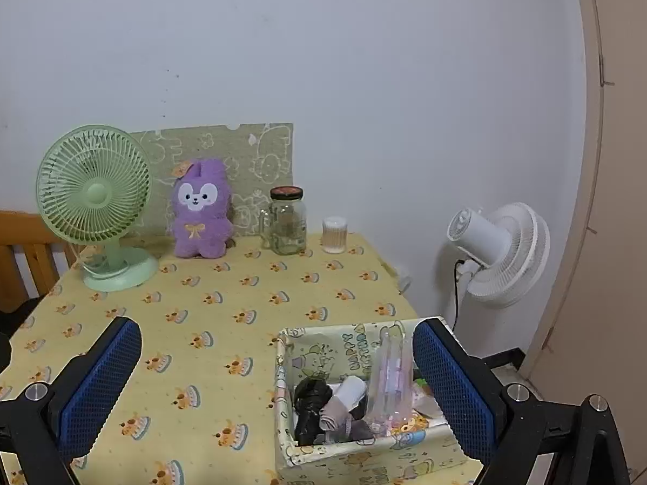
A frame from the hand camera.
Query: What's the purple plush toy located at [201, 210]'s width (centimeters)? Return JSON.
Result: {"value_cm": 12.9}
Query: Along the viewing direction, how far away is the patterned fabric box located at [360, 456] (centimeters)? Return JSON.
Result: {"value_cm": 21.0}
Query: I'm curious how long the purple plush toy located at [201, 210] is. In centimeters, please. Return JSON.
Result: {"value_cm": 22.3}
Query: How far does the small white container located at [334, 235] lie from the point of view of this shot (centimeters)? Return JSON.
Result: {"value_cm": 73.0}
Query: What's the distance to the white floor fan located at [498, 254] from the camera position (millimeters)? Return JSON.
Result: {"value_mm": 689}
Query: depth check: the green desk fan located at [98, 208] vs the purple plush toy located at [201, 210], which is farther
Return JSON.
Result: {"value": "purple plush toy"}
